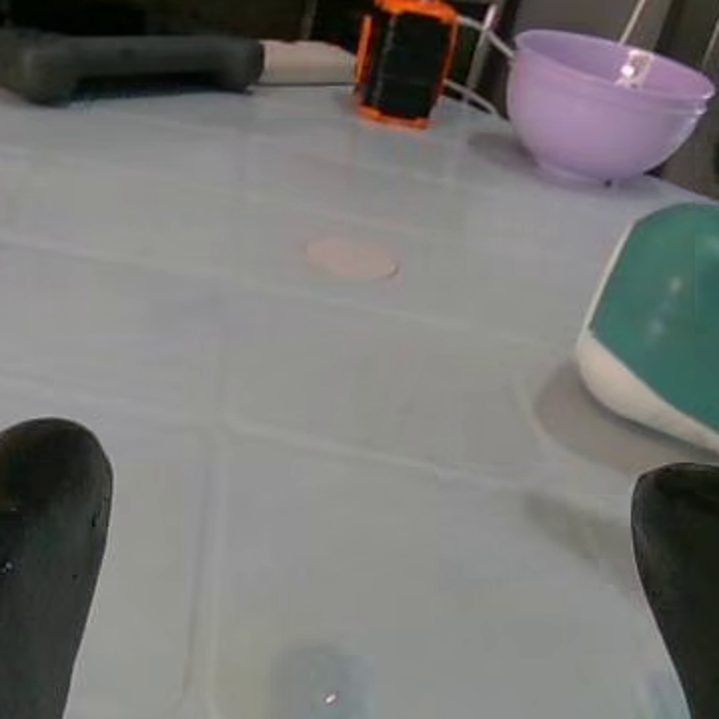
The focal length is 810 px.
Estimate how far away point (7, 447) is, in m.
0.090
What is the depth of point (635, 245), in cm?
27.5
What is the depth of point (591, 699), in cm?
19.0
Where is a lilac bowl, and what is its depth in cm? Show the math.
Pixel: (587, 129)
Edge pixels: (509, 93), (693, 128)
Apparent span = √((693 - 509)² + (128 - 93)²) = 187 px
Actual span ≈ 13.1 cm
Distance from the camera = focal length × actual span / apparent span = 810 × 13.1 / 187 = 56.7 cm
